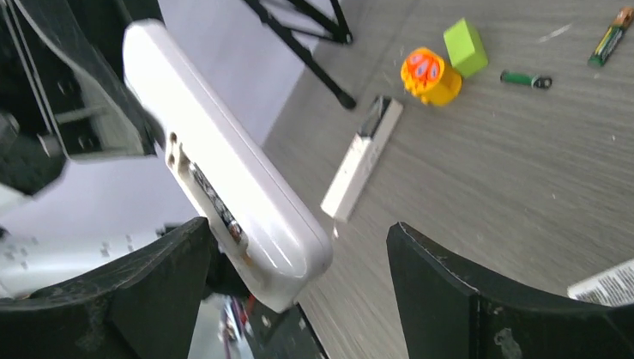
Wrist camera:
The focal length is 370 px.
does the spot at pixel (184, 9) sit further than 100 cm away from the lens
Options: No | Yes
No
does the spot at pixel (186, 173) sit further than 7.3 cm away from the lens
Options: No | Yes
Yes
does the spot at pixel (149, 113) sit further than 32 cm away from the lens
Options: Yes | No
No
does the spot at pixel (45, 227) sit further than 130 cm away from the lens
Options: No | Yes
No
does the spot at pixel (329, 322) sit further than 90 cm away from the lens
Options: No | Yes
No
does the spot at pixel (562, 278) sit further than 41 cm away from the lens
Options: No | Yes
No
